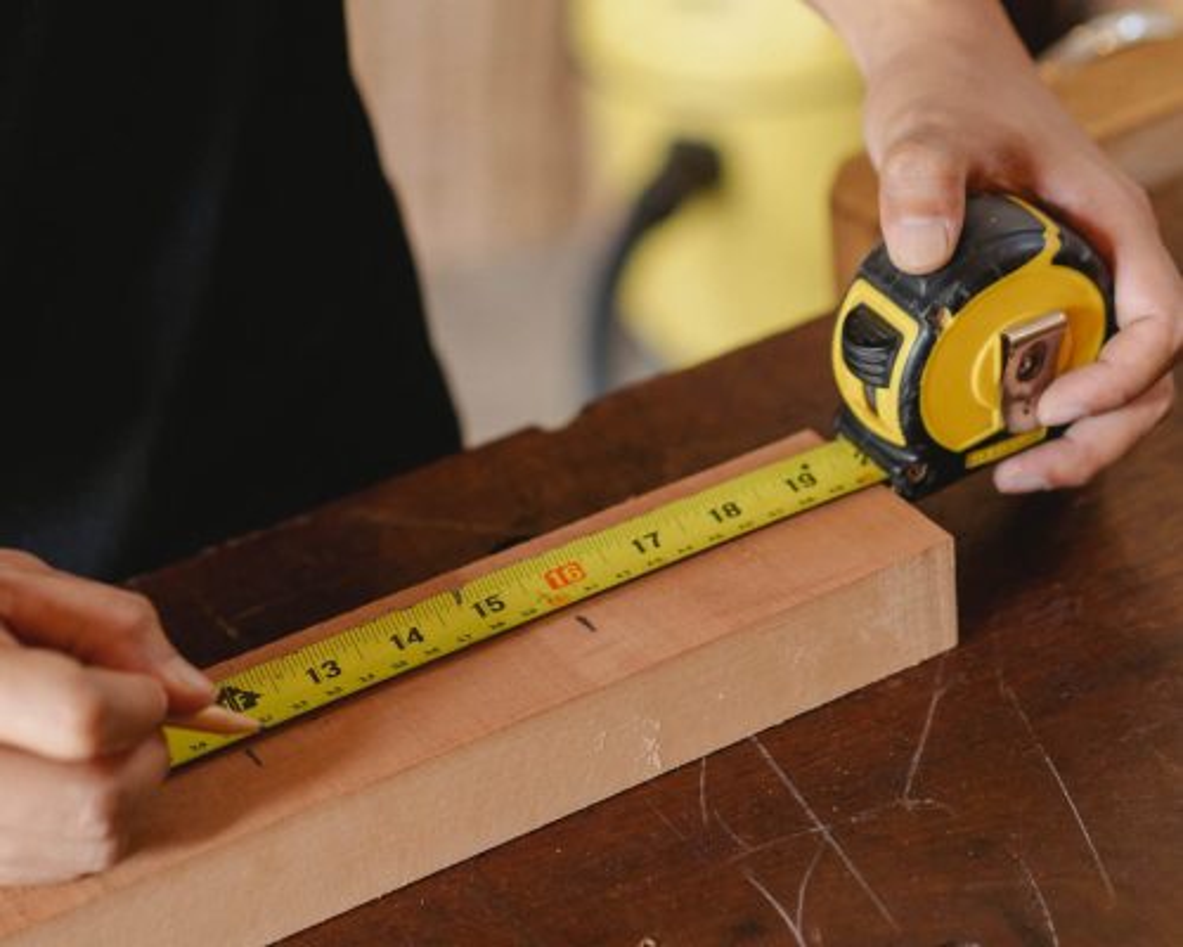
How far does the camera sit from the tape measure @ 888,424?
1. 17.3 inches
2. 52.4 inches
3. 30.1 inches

3

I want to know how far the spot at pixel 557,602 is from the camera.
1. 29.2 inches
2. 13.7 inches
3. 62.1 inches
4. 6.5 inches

1

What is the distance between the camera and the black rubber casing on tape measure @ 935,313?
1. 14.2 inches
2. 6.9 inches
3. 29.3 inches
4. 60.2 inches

3

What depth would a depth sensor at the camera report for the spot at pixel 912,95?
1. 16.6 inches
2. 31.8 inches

2

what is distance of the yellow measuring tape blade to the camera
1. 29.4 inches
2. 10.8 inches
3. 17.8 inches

1

